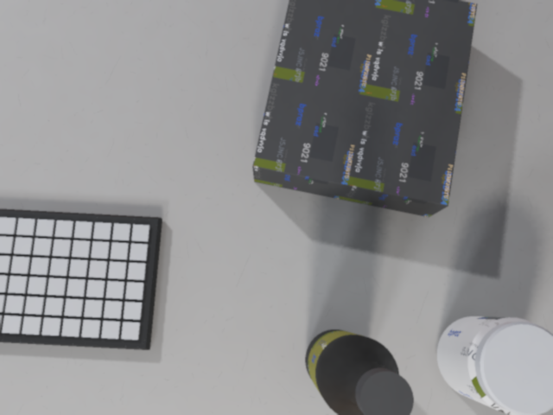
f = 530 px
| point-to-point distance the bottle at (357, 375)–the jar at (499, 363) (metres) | 0.160 |
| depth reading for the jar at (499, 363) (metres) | 0.420 |
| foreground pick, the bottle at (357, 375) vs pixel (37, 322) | bottle at (357, 375) |
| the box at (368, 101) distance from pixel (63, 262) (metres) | 0.336 |
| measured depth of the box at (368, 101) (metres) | 0.508 |
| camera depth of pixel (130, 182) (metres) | 0.553 |
